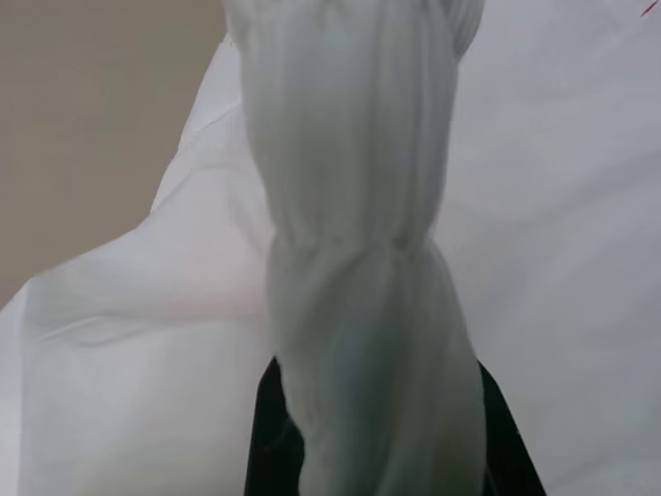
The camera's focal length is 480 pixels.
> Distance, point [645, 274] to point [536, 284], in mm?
about 35 millimeters
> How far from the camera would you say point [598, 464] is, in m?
about 0.139 meters
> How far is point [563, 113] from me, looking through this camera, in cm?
about 19.4 centimeters
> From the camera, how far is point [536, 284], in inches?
about 6.7 inches
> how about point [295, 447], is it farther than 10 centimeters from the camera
no
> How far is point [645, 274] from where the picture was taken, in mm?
about 166 millimeters
